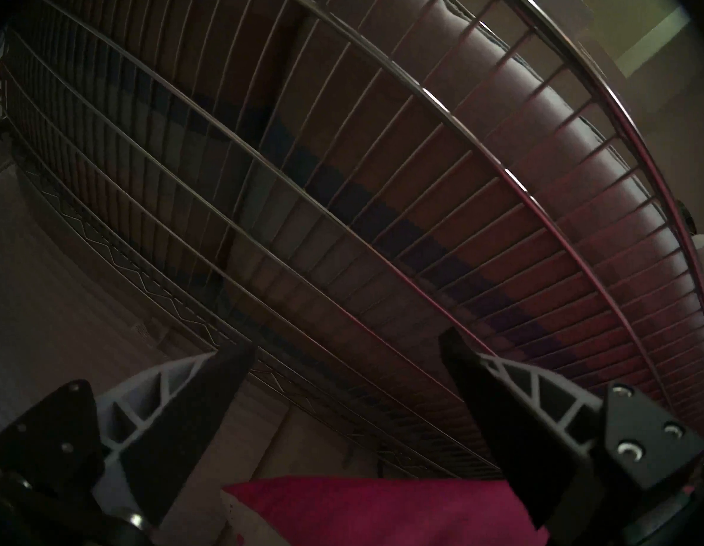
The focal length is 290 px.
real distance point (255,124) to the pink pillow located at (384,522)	0.253 m.
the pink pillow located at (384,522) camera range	0.138 m.
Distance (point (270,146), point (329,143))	0.044 m.
